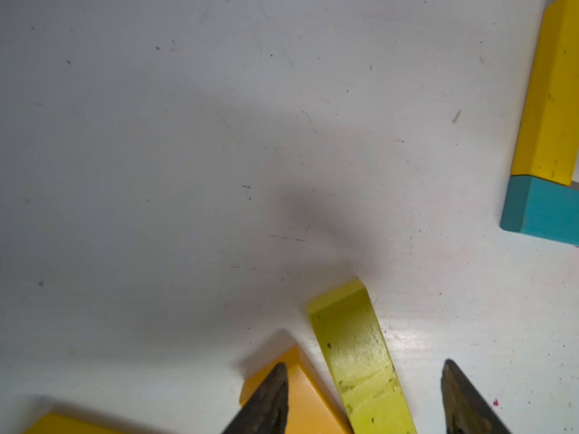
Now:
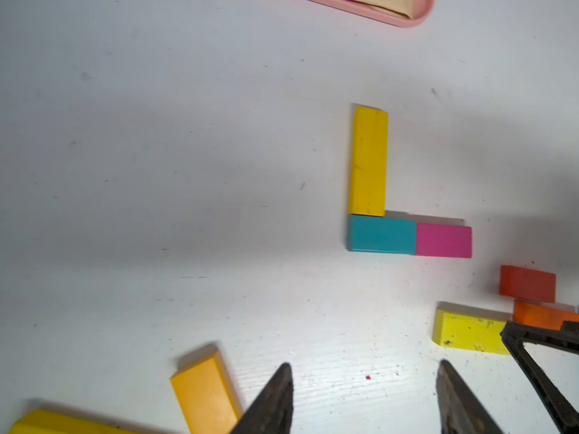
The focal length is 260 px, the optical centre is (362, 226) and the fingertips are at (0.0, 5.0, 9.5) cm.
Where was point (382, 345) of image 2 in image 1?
[519, 364]
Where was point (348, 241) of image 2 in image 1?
[507, 215]
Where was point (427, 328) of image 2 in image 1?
[574, 348]
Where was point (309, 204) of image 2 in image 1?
[461, 148]
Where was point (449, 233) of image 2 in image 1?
out of view
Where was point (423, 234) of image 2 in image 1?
out of view
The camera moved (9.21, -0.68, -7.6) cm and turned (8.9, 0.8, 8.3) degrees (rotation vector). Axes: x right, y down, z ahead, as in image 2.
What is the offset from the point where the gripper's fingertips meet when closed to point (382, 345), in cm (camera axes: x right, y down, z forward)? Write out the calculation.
Match in image 1: (519, 364)
Lens distortion: small
Without the rotation = (519, 364) rotated by (-8.9, -0.8, -8.3) degrees = (551, 392)
Shift in x = 551 - 382 = 169 px
Pixels from centre = 551 - 362 = 189 px
Depth = (focal length · move right - pixels from centre · move ahead) / shift = (260 · 9.21 - 189 · (-7.6)) / 169 = (2394.6 - (-1436.4)) / 169 = 3831 / 169 = 22.7 cm
Right of the camera ≈ 1.8 cm
Down from the camera ≈ 9.8 cm
Offset = (right, down, depth) - fingertips = (1.8, 9.8, 22.7) - (0.0, 5.0, 9.5) = (1.8, 4.8, 13.2) cm
Between the fingers? no
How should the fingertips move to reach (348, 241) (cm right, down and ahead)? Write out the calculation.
Match in image 1: (507, 215)
Lens distortion: small
Without the rotation = (507, 215) rotated by (-8.9, -0.8, -8.3) degrees = (502, 235)
Shift in x = 502 - 348 = 154 px
Pixels from centre = 502 - 362 = 140 px
Depth = (focal length · move right - pixels from centre · move ahead) / shift = (260 · 9.21 - 140 · (-7.6)) / 154 = (2394.6 - (-1064)) / 154 = 3458.6 / 154 = 22.5 cm
Right of the camera = (x - centre x) · depth / focal length = (348 - 362) · 22.5 / 260 = -1.2 cm
Down from the camera = (y - centre y) · depth / focal length = (241 - 226) · 22.5 / 260 = 1.3 cm
Offset = (right, down, depth) - fingertips = (-1.2, 1.3, 22.5) - (0.0, 5.0, 9.5) = (-1.2, -3.7, 13.0) cm
Between the fingers? no
